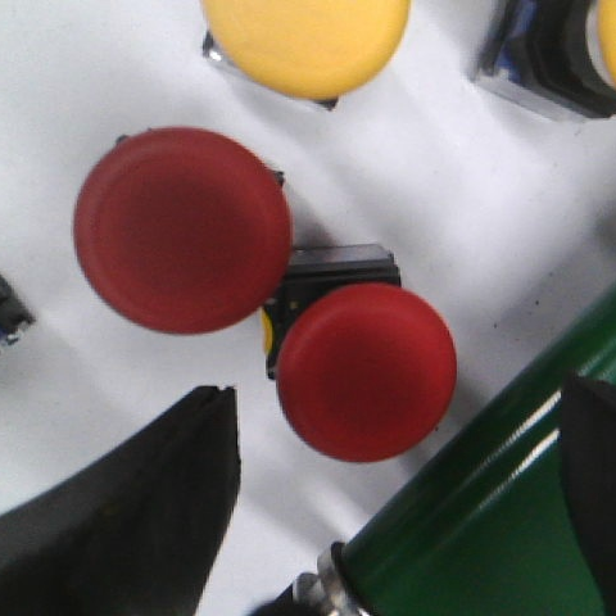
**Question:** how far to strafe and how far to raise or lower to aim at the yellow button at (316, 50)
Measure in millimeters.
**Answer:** 14 millimetres to the left, then 71 millimetres up

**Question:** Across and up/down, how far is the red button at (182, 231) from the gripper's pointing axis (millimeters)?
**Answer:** 39 millimetres to the left, then 40 millimetres up

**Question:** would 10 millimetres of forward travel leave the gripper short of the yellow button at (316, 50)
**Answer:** yes

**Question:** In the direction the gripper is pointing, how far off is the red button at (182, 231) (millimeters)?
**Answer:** 15 millimetres

